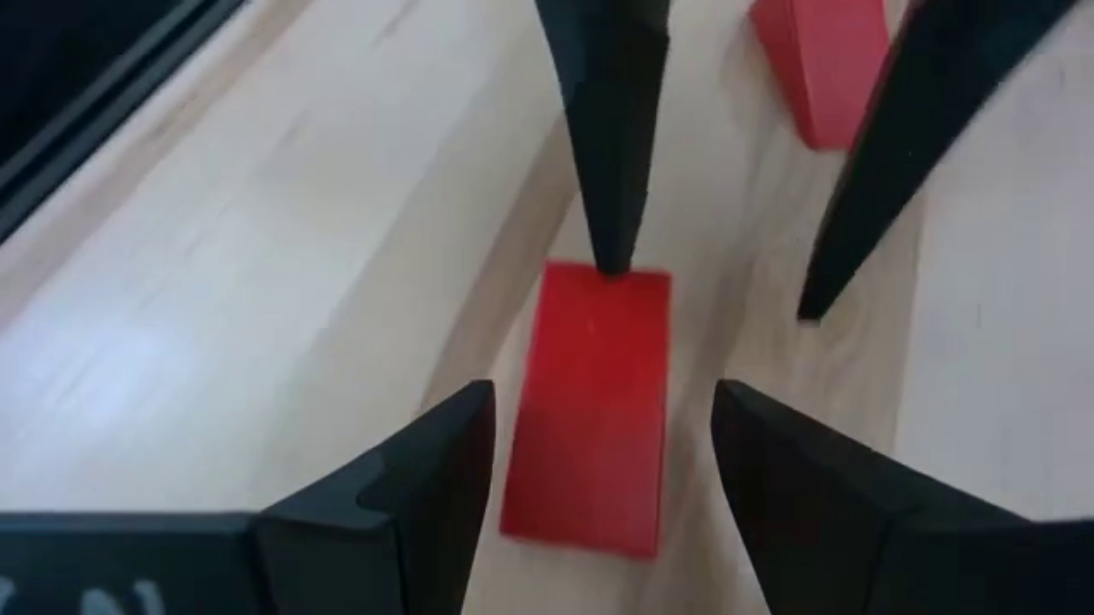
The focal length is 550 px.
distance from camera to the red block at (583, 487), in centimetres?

It's about 10.1 centimetres away.

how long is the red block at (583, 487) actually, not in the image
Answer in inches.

It's 2.1 inches long.

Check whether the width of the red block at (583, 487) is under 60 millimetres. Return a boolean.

True

